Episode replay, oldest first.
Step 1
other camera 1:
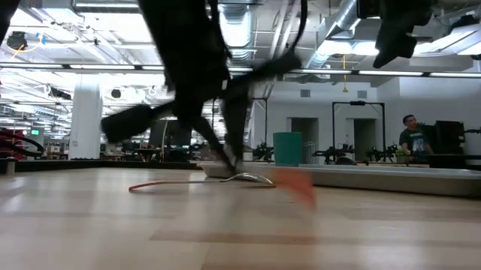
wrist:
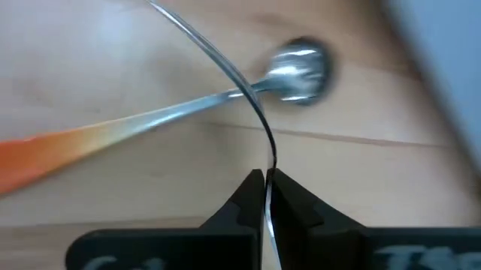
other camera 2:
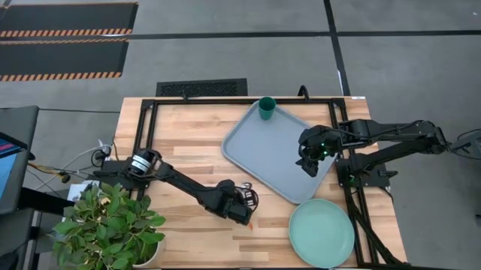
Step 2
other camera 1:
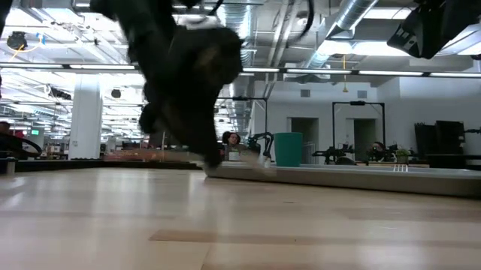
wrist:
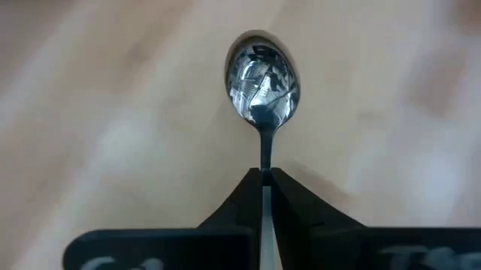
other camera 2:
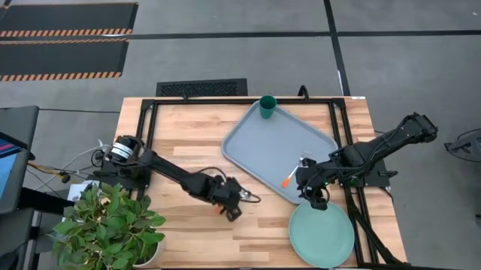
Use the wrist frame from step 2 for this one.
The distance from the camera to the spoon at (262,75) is 113 mm.
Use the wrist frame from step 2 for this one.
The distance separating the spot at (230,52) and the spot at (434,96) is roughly 137 mm.
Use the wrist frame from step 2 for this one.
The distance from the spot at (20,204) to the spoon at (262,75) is 123 mm.
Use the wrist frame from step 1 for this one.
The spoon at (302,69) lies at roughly 137 mm from the camera.
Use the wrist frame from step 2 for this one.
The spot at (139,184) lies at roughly 118 mm from the camera.
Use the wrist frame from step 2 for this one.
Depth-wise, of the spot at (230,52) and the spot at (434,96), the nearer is the spot at (230,52).
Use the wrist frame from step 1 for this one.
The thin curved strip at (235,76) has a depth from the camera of 122 mm.
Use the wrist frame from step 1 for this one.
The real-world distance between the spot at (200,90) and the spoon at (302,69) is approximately 59 mm.
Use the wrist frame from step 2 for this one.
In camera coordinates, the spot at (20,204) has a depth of 108 mm.
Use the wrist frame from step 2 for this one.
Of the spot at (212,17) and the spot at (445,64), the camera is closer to the spot at (212,17).
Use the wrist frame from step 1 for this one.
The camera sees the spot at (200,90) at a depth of 118 mm.
